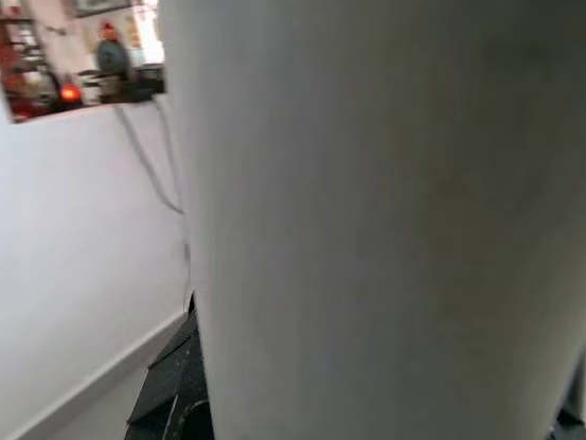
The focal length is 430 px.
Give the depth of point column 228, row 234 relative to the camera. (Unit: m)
0.059 metres or so.

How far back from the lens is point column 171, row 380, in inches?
Looks like 2.8 inches.

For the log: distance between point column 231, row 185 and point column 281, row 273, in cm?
Close to 1.3 centimetres.

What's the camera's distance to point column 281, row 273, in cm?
Depth: 5.6 centimetres.

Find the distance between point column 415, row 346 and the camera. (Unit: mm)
It's 51 millimetres away.

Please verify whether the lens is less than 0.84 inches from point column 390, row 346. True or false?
False.

